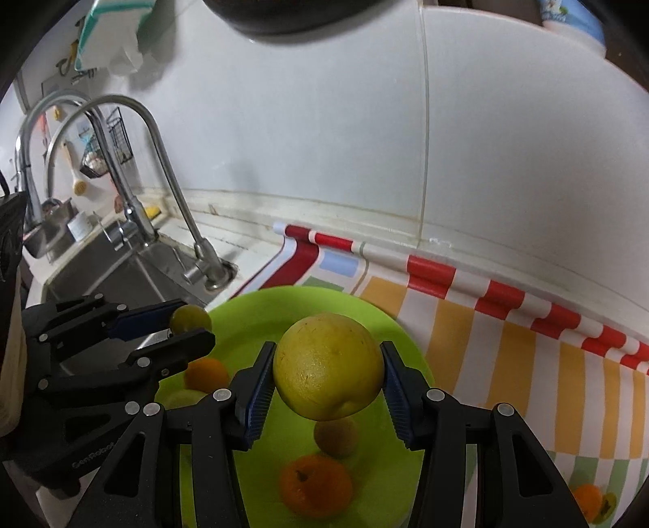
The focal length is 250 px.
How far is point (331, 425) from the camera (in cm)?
12.9
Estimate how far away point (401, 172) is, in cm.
18.7
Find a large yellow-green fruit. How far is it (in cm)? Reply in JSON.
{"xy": [327, 364], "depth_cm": 8.9}
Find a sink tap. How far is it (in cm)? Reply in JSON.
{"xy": [208, 265], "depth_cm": 27.6}
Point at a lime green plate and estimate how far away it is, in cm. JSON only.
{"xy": [384, 472], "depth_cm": 11.3}
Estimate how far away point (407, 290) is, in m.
0.232
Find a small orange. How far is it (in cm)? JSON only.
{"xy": [316, 488], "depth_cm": 9.2}
